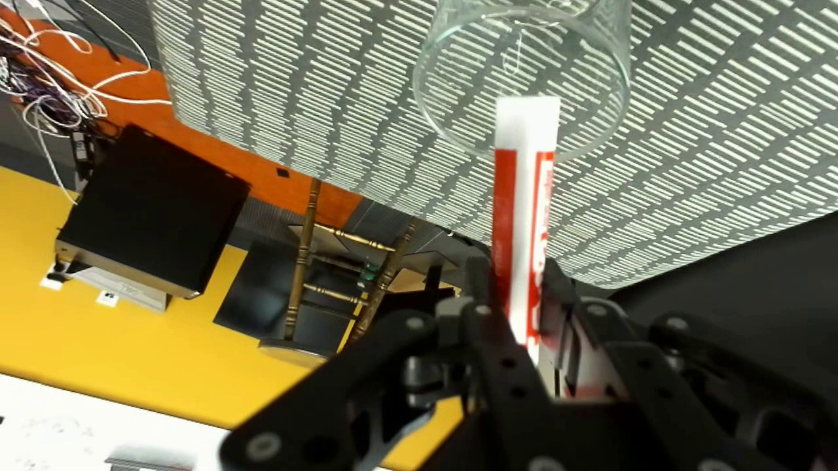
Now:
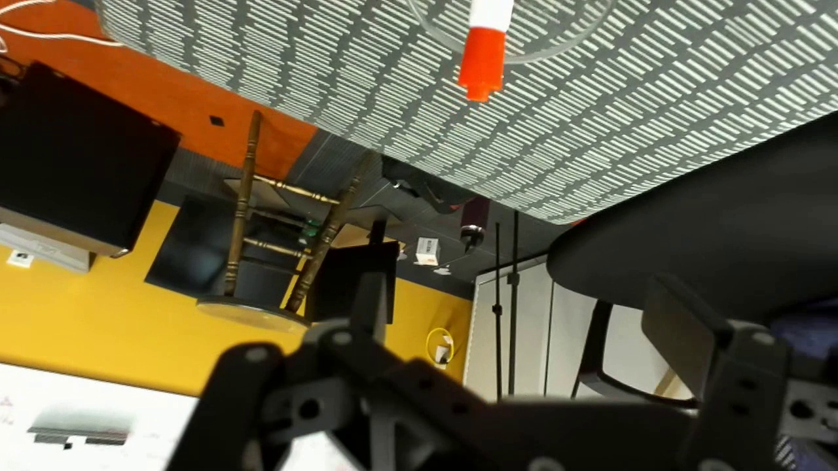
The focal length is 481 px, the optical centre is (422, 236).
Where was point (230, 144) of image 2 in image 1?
[294, 194]
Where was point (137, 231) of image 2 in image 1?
[209, 274]
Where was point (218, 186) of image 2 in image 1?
[283, 231]
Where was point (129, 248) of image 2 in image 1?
[201, 291]
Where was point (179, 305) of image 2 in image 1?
[243, 347]
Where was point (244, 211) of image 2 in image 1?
[305, 258]
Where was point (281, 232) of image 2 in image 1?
[340, 276]
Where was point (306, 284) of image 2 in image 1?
[361, 330]
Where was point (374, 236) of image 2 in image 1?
[430, 281]
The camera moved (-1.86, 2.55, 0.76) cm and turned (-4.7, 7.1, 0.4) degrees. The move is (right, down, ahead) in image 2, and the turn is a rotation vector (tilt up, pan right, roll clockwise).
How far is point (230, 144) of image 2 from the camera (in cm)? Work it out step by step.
Match in image 1: (294, 194)
Lens distortion: small
Without the rotation = (294, 194) rotated by (4.7, -7.1, -0.4) degrees = (225, 152)
Parallax in y = 152 - 144 = 8 px, too small to triangulate
Estimated depth: about 180.5 cm
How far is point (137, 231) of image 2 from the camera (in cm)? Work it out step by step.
Match in image 1: (209, 274)
Lens distortion: small
Without the rotation = (209, 274) rotated by (4.7, -7.1, -0.4) degrees = (134, 237)
Parallax in y = 237 - 231 = 6 px, too small to triangulate
Estimated depth: about 161.9 cm
